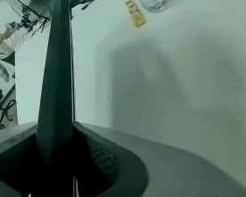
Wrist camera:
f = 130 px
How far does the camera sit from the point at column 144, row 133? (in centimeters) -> 19.7 cm
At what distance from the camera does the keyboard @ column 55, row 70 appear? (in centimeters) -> 9.0 cm
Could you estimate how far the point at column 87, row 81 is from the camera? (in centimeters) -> 30.0 cm
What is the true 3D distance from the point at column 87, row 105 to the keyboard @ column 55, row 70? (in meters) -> 0.182 m
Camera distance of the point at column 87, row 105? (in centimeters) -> 26.8 cm
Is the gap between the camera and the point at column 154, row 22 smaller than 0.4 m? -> yes
